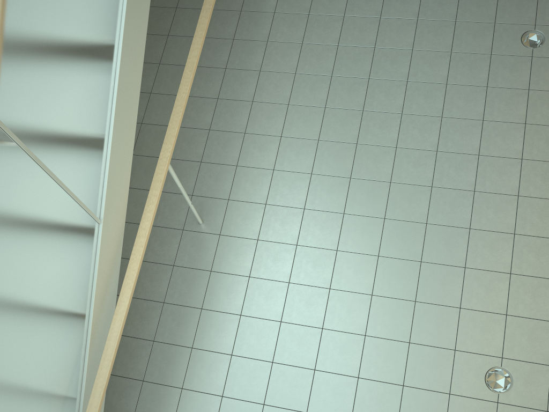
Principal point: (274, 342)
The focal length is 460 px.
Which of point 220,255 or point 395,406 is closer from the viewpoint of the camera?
point 395,406

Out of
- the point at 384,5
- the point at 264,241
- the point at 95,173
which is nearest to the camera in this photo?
the point at 95,173

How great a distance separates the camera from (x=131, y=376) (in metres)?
3.55

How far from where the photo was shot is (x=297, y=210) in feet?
12.2

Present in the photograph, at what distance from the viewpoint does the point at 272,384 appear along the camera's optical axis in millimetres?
3402

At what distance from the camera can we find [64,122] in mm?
2171

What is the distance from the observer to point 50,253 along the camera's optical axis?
7.31 ft

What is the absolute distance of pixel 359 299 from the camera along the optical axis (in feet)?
11.4

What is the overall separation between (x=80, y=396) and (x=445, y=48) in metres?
4.03

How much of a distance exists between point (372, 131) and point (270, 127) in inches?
34.1

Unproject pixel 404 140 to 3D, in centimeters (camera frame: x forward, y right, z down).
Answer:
(374, 107, -165)

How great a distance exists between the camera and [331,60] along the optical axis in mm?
4009

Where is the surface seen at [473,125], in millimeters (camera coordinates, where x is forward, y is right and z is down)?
(3693, 1611, -1755)

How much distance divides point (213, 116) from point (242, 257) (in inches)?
54.9

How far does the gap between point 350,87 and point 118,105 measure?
7.33 feet

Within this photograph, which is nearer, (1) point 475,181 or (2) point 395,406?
(2) point 395,406

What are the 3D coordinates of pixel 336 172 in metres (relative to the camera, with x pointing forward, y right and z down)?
(3.75, 0.51, -1.40)

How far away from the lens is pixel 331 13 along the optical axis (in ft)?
13.5

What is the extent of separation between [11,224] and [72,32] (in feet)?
3.19

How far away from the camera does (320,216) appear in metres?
3.67

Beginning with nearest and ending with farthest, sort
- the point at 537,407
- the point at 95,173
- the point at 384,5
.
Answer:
the point at 95,173 → the point at 537,407 → the point at 384,5

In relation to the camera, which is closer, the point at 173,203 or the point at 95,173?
the point at 95,173

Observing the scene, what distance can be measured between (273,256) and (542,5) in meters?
3.17
